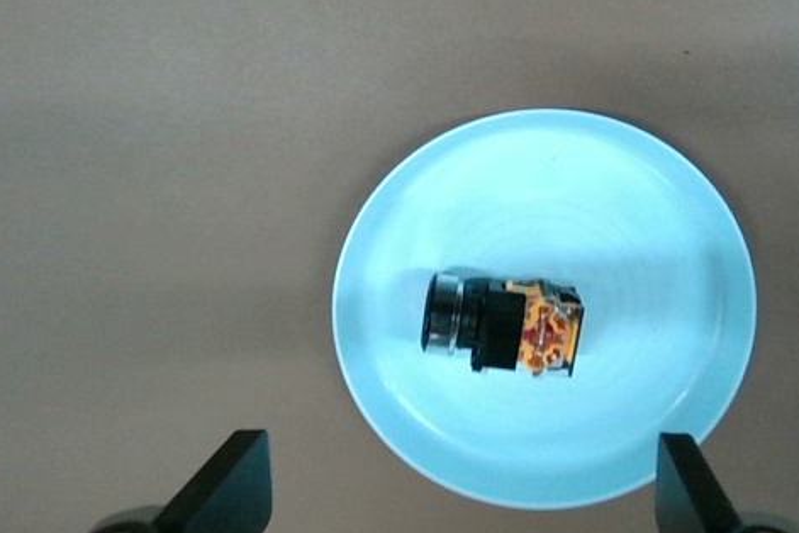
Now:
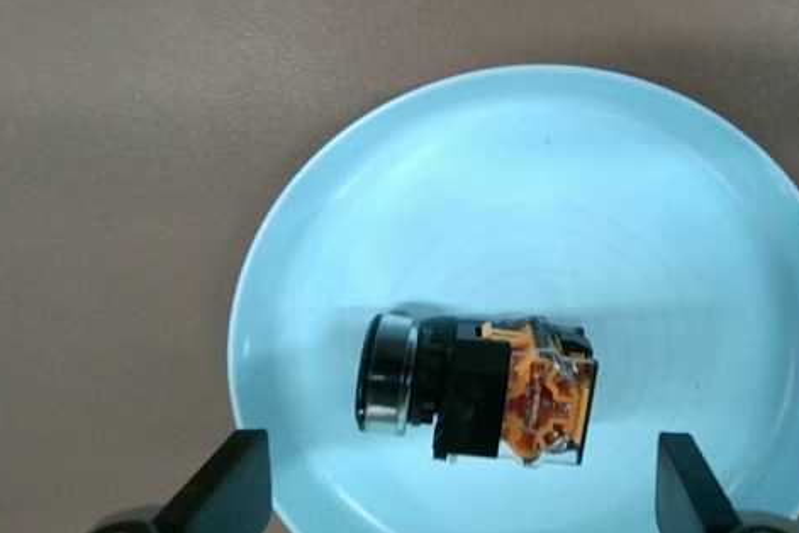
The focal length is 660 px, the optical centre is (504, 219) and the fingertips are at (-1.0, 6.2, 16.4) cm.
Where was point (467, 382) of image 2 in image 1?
[496, 319]
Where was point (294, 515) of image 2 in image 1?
[373, 411]
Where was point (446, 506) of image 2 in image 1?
[477, 409]
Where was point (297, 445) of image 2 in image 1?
[375, 364]
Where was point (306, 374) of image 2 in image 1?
[382, 314]
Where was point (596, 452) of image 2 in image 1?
[582, 369]
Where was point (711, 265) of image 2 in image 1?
[665, 247]
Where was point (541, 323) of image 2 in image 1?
[546, 282]
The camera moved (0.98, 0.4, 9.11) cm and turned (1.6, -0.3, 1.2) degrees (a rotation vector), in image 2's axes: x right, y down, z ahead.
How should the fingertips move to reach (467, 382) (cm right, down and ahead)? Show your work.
In image 1: (496, 319)
Lens distortion: small
Without the rotation = (496, 319) rotated by (-1.6, 0.3, -1.2) degrees = (502, 338)
Shift in y = 338 - 382 = -44 px
Pixels from centre = 338 - 219 = 119 px
Depth = (focal length * move down - pixels from centre * move ahead) / shift = (660 * 0.4 - 119 * 9.11) / (-44) = (264 - 1084.09) / (-44) = -820.09 / (-44) = 18.6 cm
Right of the camera = (x - centre x) * depth / focal length = (467 - 504) * 18.6 / 660 = -1.0 cm
Down from the camera = (y - centre y) * depth / focal length = (382 - 219) * 18.6 / 660 = 4.6 cm
Offset = (right, down, depth) - fingertips = (-1.0, 4.6, 18.6) - (-1.0, 6.2, 16.4) = (0.0, -1.6, 2.2) cm
Would the fingertips close on that exact spot? no
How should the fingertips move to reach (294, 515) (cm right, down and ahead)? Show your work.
In image 1: (373, 411)
Lens distortion: small
Without the rotation = (373, 411) rotated by (-1.6, 0.3, -1.2) degrees = (380, 434)
Shift in x = 380 - 294 = 86 px
Pixels from centre = 380 - 504 = -124 px
Depth = (focal length * move right - pixels from centre * move ahead) / shift = (660 * 0.98 - (-124) * 9.11) / 86 = (646.8 - (-1129.64)) / 86 = 1776.44 / 86 = 20.7 cm
Right of the camera = (x - centre x) * depth / focal length = (294 - 504) * 20.7 / 660 = -6.6 cm
Down from the camera = (y - centre y) * depth / focal length = (515 - 219) * 20.7 / 660 = 9.3 cm
Offset = (right, down, depth) - fingertips = (-6.6, 9.3, 20.7) - (-1.0, 6.2, 16.4) = (-5.6, 3.1, 4.3) cm
Would the fingertips close on that exact spot? no
